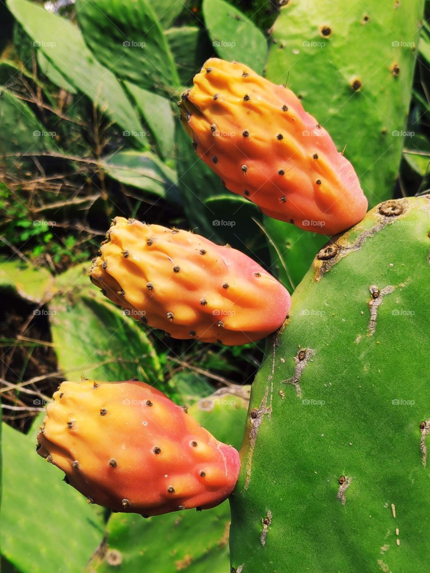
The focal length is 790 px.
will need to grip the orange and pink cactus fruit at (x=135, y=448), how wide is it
0.047 meters

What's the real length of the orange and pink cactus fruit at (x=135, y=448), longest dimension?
0.075 meters

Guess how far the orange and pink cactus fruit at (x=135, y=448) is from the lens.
0.291 meters

